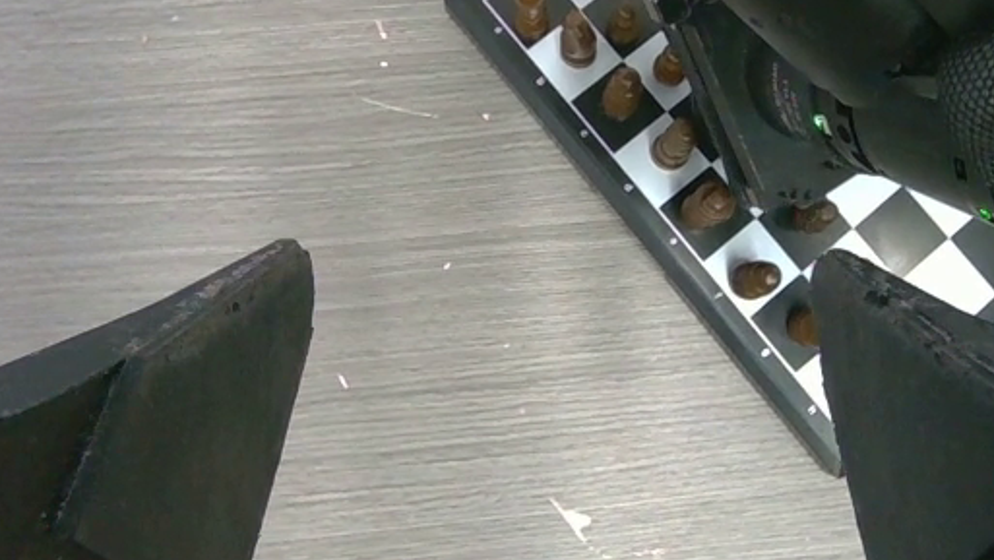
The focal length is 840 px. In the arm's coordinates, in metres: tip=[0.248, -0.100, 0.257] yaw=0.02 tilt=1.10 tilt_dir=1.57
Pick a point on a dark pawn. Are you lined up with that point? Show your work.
Dark pawn: at (576, 28)
Spot straight below the gripper: (543, 318)
Offset right in the picture: about 0.012 m
Offset up in the picture: about 0.125 m
Picture right, in the arm's axes = (cos(yaw), sin(yaw)) = (cos(0.02), sin(0.02)) = (1.000, 0.020)
Picture up, in the arm's axes = (-sin(yaw), cos(yaw)) = (-0.020, 1.000)
Move = offset right * picture right + offset up * picture up = 0.012 * (1.000, 0.020) + 0.125 * (-0.020, 1.000) = (0.009, 0.125) m
New position = tip + move = (0.248, -0.100) + (0.009, 0.125) = (0.257, 0.025) m
Length of the move = sqrt(0.009^2 + 0.125^2) = 0.125 m
Lined up (within 0.02 m)? 0.125 >= 0.02, so no
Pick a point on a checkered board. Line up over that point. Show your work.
Checkered board: at (969, 264)
Spot straight below the gripper: (543, 318)
Offset right in the picture: about 0.193 m
Offset up in the picture: about 0.024 m
Picture right, in the arm's axes = (cos(yaw), sin(yaw)) = (cos(0.02), sin(0.02)) = (1.000, 0.020)
Picture up, in the arm's axes = (-sin(yaw), cos(yaw)) = (-0.020, 1.000)
Move = offset right * picture right + offset up * picture up = 0.193 * (1.000, 0.020) + 0.024 * (-0.020, 1.000) = (0.193, 0.028) m
New position = tip + move = (0.248, -0.100) + (0.193, 0.028) = (0.441, -0.072) m
Length of the move = sqrt(0.193^2 + 0.028^2) = 0.195 m
Lined up before moving (within 0.02 m)? 0.195 >= 0.02, so no
